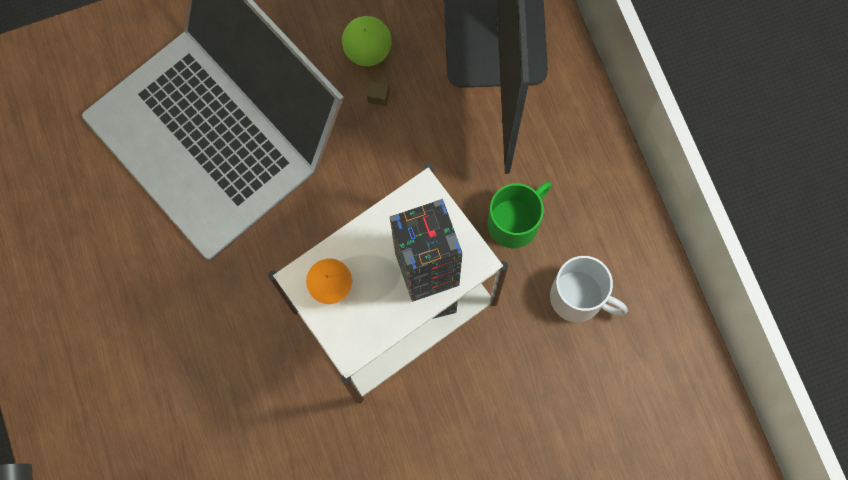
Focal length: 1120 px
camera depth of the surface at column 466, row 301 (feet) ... 5.9
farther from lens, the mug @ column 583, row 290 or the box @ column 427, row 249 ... mug
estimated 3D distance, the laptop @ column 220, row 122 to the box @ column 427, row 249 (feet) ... 2.1
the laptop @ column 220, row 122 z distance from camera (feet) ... 6.1
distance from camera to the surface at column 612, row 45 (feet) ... 6.1
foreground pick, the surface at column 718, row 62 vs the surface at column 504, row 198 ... surface at column 504, row 198
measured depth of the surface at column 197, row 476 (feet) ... 5.7
